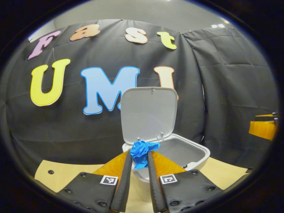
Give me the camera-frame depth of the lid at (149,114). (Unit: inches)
12.6 in
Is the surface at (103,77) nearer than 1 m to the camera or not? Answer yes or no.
yes
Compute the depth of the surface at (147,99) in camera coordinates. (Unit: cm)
31.0 cm
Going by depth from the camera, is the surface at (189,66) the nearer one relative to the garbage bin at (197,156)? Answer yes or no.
no
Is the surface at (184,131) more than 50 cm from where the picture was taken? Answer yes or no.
yes
